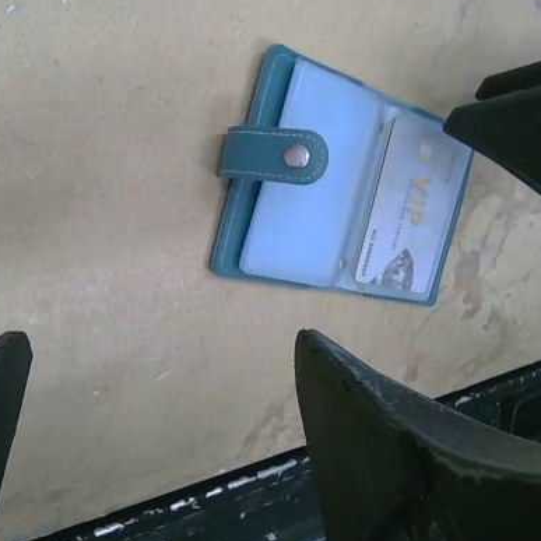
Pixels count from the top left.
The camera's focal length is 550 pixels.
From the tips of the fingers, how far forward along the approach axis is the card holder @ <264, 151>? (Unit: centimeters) Approximately 9.5 centimeters.
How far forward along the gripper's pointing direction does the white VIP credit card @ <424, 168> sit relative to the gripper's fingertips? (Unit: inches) Approximately 5.6 inches.
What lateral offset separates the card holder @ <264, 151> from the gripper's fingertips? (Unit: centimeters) Right: 3.9 centimeters.
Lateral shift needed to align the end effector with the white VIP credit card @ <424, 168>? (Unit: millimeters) Right: 133 millimeters.
